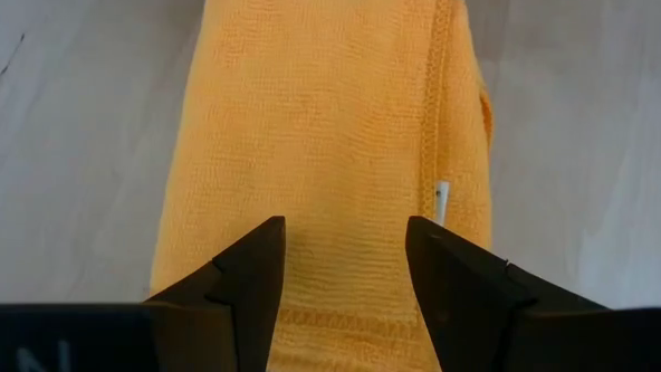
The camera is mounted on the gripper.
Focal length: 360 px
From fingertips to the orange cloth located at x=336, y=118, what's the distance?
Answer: Around 0.043 meters to the orange cloth located at x=336, y=118.
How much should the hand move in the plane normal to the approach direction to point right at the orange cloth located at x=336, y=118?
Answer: The in-plane displacement from the gripper axis to the orange cloth located at x=336, y=118 amounts to 0.002 meters left and 0.030 meters up.
